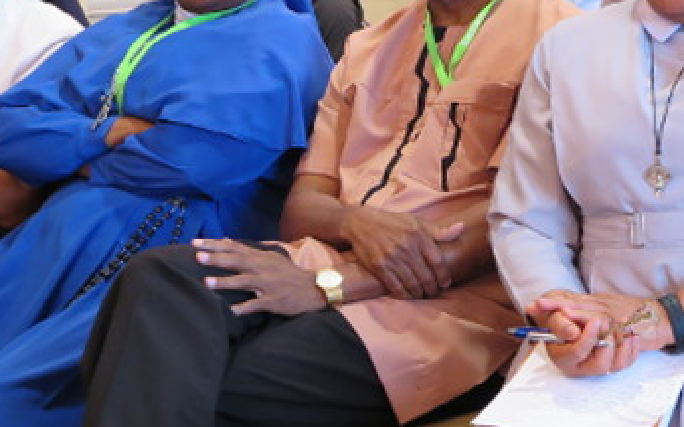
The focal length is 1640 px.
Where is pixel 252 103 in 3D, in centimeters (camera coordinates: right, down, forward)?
(-16, -20, 297)

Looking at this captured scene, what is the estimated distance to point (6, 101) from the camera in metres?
3.18

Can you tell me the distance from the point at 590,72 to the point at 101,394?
89 cm

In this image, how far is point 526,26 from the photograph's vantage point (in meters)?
2.82

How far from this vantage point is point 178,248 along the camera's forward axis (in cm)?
263

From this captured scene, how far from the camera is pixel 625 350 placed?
2282 mm

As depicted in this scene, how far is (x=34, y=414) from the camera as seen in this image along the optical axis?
2744 millimetres

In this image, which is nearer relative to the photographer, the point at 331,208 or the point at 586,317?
the point at 586,317

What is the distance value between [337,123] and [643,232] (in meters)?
0.72

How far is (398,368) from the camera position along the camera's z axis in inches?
102

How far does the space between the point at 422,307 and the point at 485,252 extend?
0.14 m

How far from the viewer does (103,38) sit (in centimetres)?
326

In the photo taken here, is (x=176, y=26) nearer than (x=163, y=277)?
No

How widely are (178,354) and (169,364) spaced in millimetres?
26

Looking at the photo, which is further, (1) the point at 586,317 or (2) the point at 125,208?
(2) the point at 125,208

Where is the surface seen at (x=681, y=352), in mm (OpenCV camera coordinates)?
(486, 200, 2336)

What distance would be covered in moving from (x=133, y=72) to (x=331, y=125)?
1.36 ft

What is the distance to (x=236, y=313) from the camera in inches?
102

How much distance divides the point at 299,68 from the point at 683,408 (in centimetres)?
112

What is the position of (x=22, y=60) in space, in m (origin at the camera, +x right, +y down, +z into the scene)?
(-0.66, -0.32, 3.41)

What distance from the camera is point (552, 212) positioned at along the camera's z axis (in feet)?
8.33
